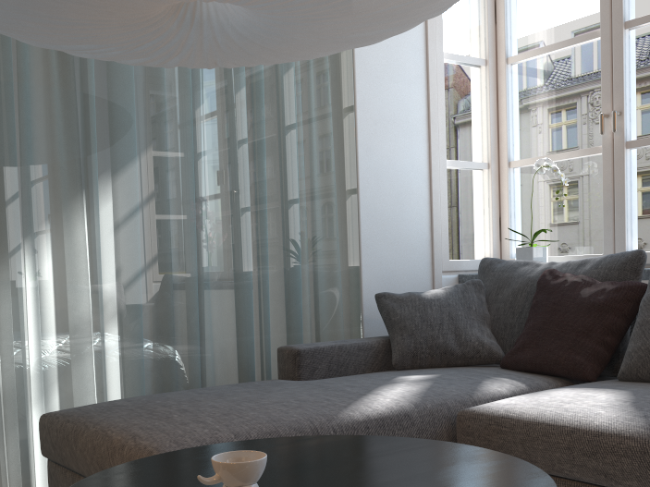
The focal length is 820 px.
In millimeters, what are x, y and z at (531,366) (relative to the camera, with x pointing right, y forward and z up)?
(762, 2988, -454)

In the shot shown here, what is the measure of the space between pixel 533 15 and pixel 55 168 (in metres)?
30.3

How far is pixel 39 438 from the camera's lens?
9.49 feet

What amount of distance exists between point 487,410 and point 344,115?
1.78 metres

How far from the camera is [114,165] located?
3.13 meters

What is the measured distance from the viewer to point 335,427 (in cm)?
227

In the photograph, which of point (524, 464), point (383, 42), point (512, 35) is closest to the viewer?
point (524, 464)

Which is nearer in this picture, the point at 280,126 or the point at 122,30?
the point at 122,30

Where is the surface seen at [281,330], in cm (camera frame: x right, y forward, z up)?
(-19, 352, -38)

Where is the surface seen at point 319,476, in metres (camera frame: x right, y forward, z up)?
(-0.01, 1.43, -0.42)

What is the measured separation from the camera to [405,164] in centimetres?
399

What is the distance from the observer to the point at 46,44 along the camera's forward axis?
227 centimetres

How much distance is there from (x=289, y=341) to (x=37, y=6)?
1.97 meters

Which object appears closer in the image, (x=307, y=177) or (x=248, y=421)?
(x=248, y=421)

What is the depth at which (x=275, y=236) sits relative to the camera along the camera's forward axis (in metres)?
3.53

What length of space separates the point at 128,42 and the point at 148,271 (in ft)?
3.93

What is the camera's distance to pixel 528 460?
88.6 inches

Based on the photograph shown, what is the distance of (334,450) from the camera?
1642 millimetres

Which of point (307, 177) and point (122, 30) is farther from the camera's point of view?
point (307, 177)

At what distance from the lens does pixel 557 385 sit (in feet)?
9.39

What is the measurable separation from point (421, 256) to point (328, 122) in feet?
2.65

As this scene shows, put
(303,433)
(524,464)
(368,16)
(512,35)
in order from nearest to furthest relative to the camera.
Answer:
1. (524,464)
2. (368,16)
3. (303,433)
4. (512,35)

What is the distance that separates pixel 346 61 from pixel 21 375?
6.48ft
